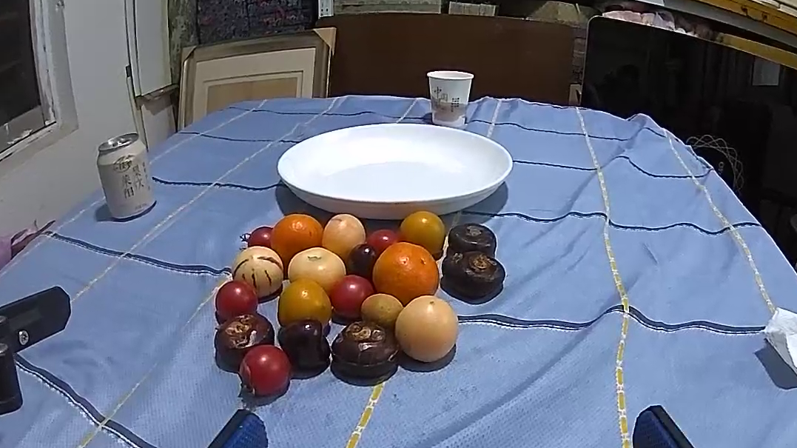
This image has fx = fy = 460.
(1) Going by the photo, to move the paper cup at pixel column 448, row 85 to where the can at pixel column 123, row 161 is, would you go right or left?
Solution: left
(2) Compared with the tan round fruit at pixel column 427, row 326, which side is the can at pixel column 123, row 161 on in the image, left or right?
Solution: left
(3) Tell me the move, in the camera's own directions (left/right, up/down, forward/back), that brings the white plate at pixel column 385, row 172 to where the tan round fruit at pixel column 427, row 326 is.
Solution: right 6.3 centimetres; down 15.6 centimetres; back 24.4 centimetres
(4) Does the tan round fruit at pixel column 427, row 326 measure over 2 centimetres across? (yes/no)
Solution: yes
(5) Which is it for the tan round fruit at pixel column 427, row 326 to reach the paper cup at pixel column 448, row 85: farther from the camera, or closer to it?
Solution: farther
(6) Which is it for the can at pixel column 123, row 161 to reach the paper cup at pixel column 448, row 85: farther from the camera, or closer to it?
Solution: farther
